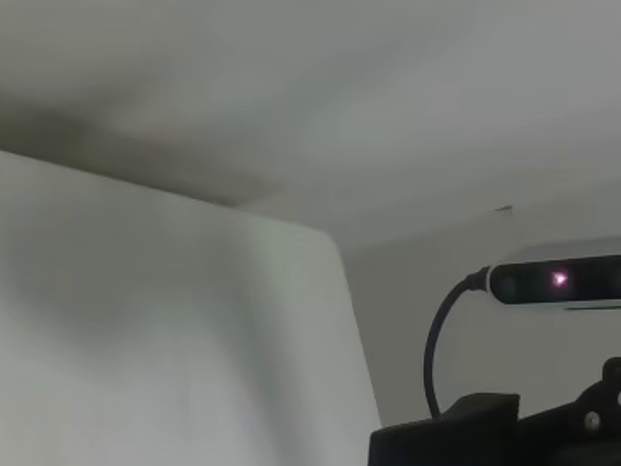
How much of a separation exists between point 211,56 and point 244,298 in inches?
6.56

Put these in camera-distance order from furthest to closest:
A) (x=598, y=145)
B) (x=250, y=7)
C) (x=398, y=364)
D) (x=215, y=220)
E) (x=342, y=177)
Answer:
(x=398, y=364)
(x=598, y=145)
(x=342, y=177)
(x=215, y=220)
(x=250, y=7)

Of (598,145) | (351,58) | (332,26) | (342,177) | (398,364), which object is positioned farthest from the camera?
(398,364)

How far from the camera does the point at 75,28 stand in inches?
16.29

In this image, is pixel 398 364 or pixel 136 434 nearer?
pixel 136 434

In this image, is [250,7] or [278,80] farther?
[278,80]

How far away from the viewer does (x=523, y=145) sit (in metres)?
0.679

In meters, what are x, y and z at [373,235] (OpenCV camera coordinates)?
(0.049, 0.002, 0.805)

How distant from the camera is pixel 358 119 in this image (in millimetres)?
574

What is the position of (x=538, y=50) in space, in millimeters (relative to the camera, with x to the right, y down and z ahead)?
(116, -93, 542)

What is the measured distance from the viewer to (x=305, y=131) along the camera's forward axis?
0.572 meters

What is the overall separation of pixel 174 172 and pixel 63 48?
0.538 feet

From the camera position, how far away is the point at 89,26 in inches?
16.33

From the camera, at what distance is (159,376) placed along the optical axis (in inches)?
18.96

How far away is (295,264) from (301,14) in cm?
24.5

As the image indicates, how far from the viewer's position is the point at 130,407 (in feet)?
1.484

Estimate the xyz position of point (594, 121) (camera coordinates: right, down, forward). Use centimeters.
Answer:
(17.7, -6.9, 66.5)

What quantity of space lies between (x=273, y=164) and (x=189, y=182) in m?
0.050

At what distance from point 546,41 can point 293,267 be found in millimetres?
216

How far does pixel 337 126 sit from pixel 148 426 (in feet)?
0.672

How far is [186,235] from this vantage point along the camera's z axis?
54.5 cm

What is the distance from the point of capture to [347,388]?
2.252 ft

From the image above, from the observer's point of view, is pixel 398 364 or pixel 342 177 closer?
pixel 342 177
